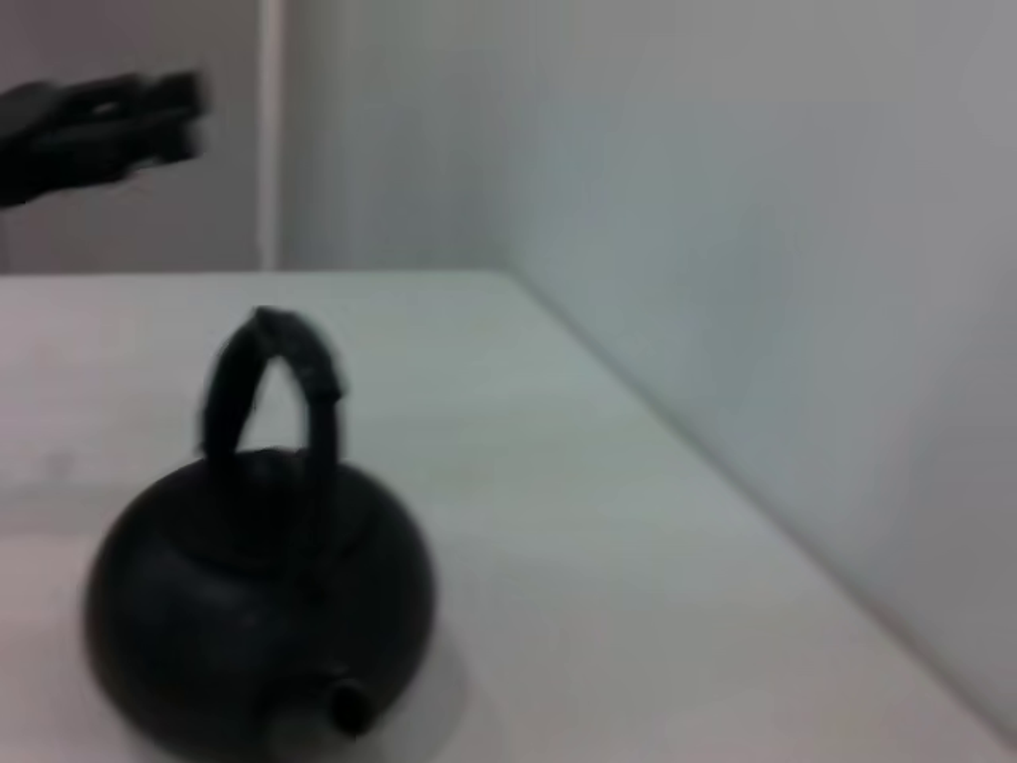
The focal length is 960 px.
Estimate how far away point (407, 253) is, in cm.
106.3
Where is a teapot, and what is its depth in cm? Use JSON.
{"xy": [253, 587], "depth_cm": 30.8}
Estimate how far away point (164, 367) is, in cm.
57.7
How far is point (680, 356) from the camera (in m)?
0.616
